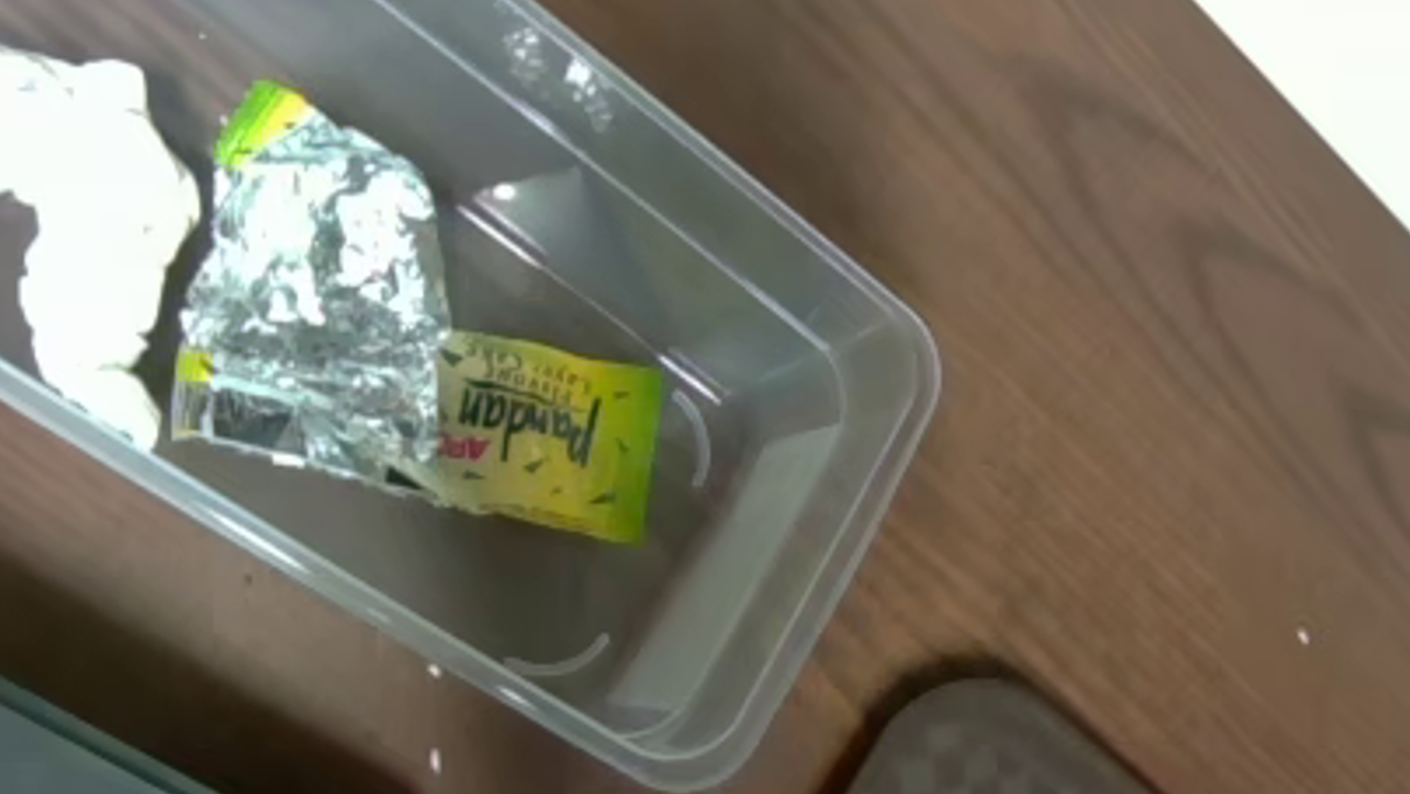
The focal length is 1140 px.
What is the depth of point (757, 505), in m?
0.339
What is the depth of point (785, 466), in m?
0.335
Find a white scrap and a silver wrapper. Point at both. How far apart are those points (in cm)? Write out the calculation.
White scrap: at (22, 124), depth ≈ 27.1 cm
Silver wrapper: at (320, 288), depth ≈ 29.7 cm
Offset across the image ≈ 7.2 cm
Depth offset = 29.7 - 27.1 = 2.6 cm
Distance = √(offset across the image² + depth offset²) = √(7.2² + 2.6²) = 7.7 cm
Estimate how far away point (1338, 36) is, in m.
0.476
